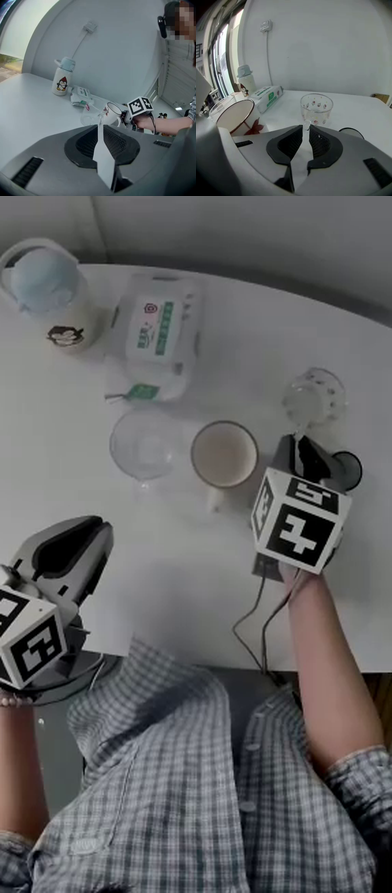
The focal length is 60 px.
Relative to the camera, the spot at pixel 267,82 sits at a depth of 0.50 metres.
Of the spot at pixel 280,99 and the spot at pixel 267,112, the one sitting further away is the spot at pixel 280,99.
The vector from the spot at pixel 290,61 to the green-and-white tissue pack seen at 267,96 has a length of 0.30 metres.
The distance from the camera to the spot at pixel 290,61 is 0.37 metres.
The distance between the camera and the green-and-white tissue pack seen at 267,96 comes out to 0.21 metres.
The camera sees the spot at pixel 306,144 at a depth of 0.10 metres.
When the spot at pixel 339,102 and the spot at pixel 346,64 are compared by distance to the camera, the closer is the spot at pixel 339,102.
